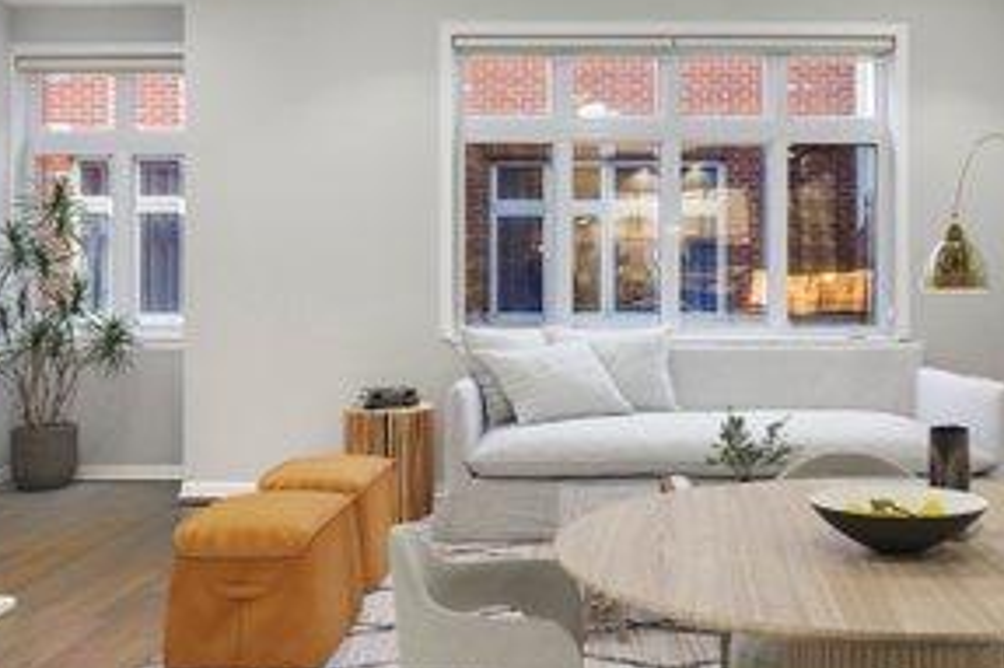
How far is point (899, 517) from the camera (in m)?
1.66
